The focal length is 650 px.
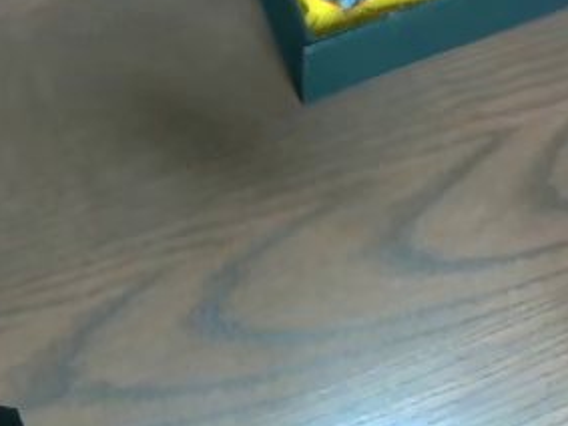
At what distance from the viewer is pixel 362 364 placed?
0.359 meters

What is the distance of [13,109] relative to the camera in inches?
15.51

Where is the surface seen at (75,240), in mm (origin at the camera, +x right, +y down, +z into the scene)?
(-118, 15, 378)

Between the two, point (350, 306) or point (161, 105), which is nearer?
point (350, 306)

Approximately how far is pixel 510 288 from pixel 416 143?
0.326 ft

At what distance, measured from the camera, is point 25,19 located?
40.5 cm

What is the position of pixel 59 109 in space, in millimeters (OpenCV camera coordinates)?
(-132, -61, 393)

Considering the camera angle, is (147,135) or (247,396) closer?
(247,396)

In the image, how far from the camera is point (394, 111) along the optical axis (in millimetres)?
386

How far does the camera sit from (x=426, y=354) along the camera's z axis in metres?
0.359

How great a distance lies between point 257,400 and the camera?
357mm

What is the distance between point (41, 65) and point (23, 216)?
3.62 inches

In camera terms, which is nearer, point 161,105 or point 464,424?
point 464,424

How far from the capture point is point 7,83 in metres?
0.397

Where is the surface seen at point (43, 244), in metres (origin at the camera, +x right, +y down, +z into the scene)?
(-0.136, 0.018, 0.378)

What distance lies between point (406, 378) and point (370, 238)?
0.265ft

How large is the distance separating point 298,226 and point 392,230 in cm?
5.4

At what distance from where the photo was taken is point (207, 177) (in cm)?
38.2

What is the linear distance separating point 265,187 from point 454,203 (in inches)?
4.32

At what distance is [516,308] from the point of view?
0.362 metres

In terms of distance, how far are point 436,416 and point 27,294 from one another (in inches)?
9.35
